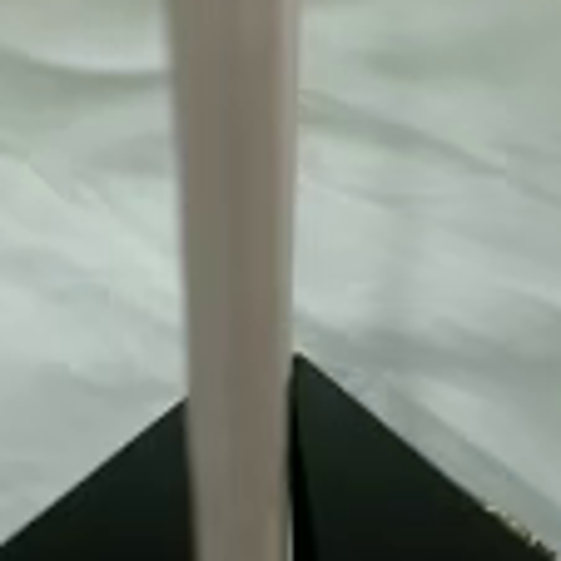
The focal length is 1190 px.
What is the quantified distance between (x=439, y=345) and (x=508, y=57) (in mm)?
52

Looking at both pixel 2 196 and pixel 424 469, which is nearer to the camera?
pixel 424 469

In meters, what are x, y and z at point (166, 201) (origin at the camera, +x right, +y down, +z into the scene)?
(-0.021, -0.015, 0.217)

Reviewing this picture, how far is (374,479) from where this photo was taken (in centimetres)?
13.2

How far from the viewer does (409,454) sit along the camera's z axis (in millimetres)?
139

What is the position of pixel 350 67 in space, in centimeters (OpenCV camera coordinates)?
(1.2, -3.7, 20.8)

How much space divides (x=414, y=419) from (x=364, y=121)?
55 mm

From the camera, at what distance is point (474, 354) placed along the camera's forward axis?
0.21 m

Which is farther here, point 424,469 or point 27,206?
point 27,206

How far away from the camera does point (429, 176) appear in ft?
0.68

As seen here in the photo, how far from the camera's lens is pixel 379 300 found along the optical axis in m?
0.21

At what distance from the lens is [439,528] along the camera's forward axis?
4.84 inches

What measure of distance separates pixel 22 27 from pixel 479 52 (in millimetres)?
82

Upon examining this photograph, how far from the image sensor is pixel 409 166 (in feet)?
0.69

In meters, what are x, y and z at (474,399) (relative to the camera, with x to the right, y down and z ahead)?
(0.034, 0.021, 0.216)

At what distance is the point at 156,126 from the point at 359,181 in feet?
0.12

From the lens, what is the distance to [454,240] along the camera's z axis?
21.0 centimetres

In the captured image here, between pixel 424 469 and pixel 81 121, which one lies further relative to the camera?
pixel 81 121

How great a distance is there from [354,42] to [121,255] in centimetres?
5.8

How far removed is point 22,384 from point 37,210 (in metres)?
0.03

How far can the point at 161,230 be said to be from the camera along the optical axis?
218 millimetres
